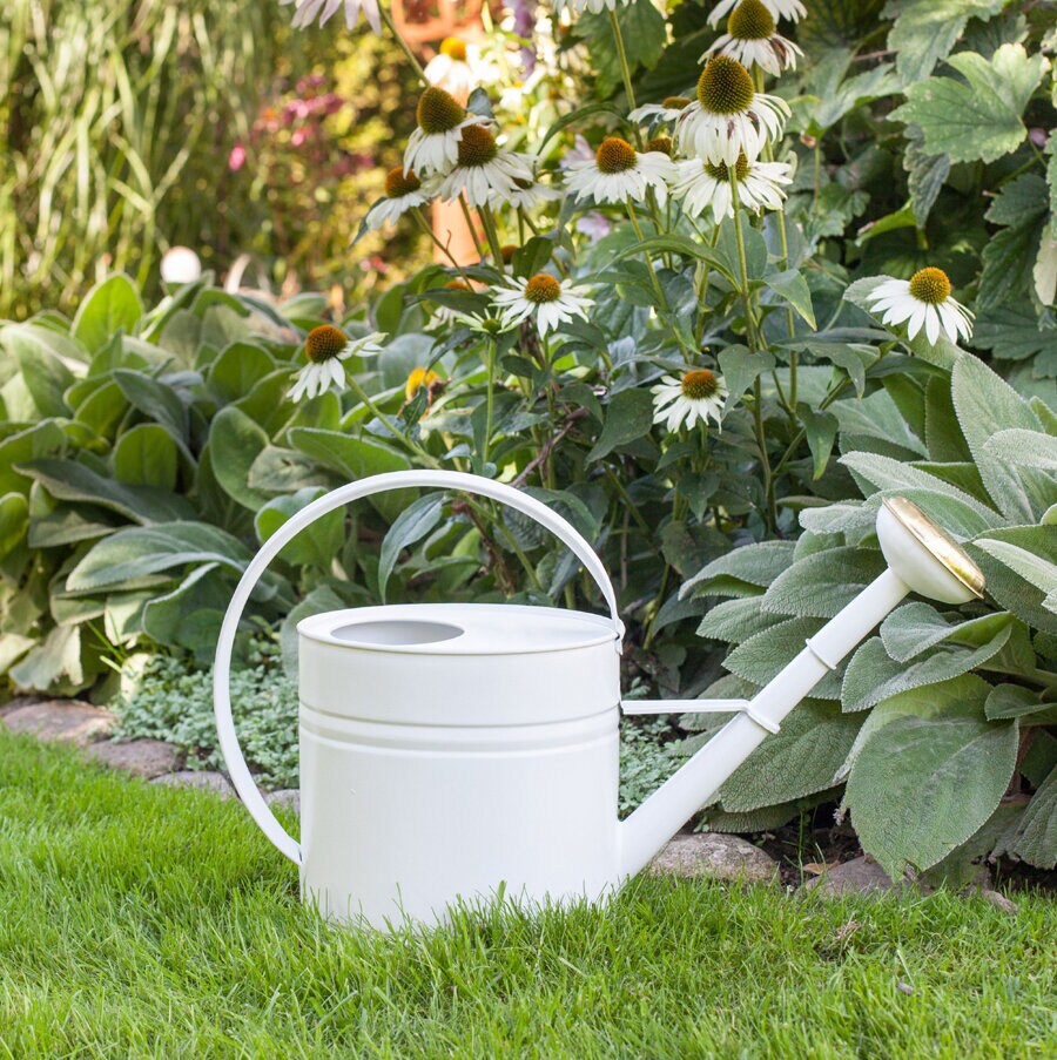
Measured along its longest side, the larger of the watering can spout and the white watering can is the white watering can.
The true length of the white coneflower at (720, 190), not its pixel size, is 0.10 meters.
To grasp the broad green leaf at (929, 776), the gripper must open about 0.11 meters.
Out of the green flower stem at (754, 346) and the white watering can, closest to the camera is the white watering can.
